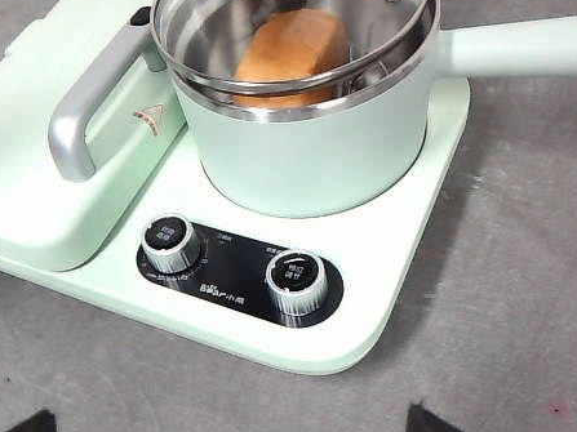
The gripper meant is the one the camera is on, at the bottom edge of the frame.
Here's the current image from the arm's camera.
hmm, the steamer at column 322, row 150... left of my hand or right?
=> Right
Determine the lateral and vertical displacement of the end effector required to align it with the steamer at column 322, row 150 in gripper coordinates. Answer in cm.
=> 5.0 cm to the right and 2.8 cm up
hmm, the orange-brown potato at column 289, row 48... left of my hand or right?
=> Right
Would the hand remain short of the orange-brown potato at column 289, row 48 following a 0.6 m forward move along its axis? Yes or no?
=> No
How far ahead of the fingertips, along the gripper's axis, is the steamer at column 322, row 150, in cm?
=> 21.7 cm
